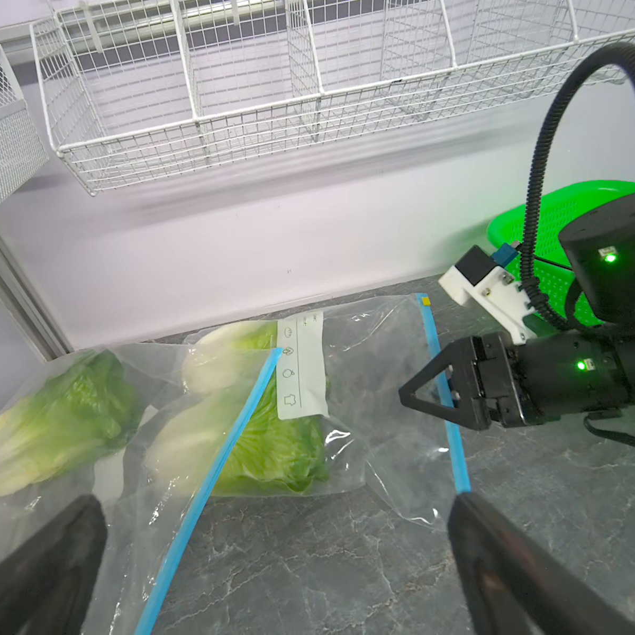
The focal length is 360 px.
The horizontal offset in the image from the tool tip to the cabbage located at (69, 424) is twenty-one centimetres left.
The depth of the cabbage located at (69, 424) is thirty-eight centimetres.
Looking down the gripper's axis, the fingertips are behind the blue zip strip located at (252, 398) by twenty centimetres.
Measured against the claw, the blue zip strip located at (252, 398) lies left.
